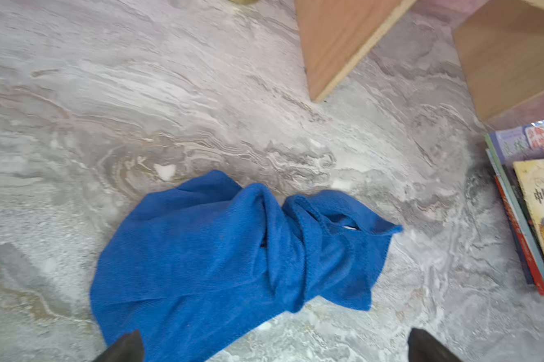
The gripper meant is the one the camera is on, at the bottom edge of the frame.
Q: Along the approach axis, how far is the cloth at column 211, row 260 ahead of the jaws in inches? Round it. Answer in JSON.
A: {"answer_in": 5}
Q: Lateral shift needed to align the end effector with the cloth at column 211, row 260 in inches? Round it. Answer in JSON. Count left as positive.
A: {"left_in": 2}
